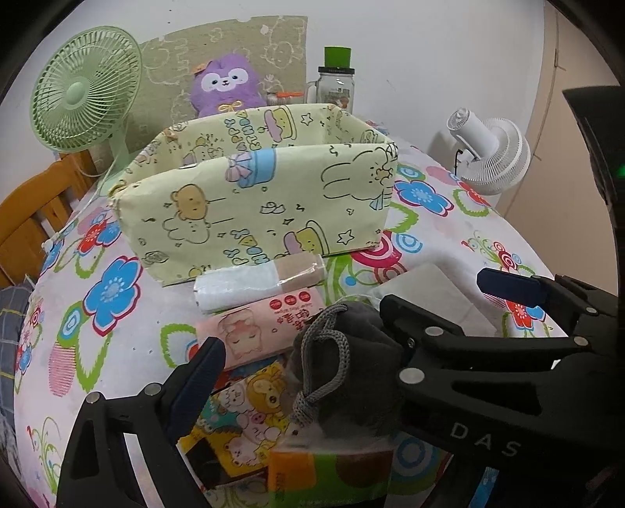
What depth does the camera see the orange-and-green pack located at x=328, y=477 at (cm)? 7.0
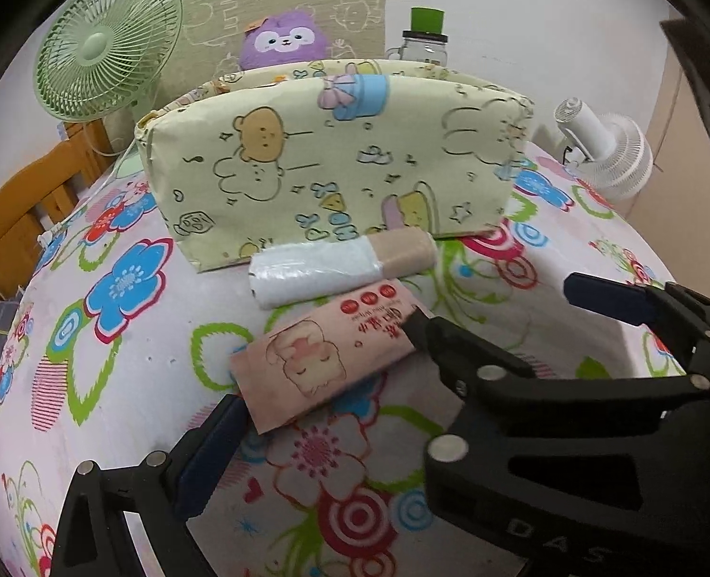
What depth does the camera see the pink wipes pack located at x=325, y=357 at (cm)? 11.7
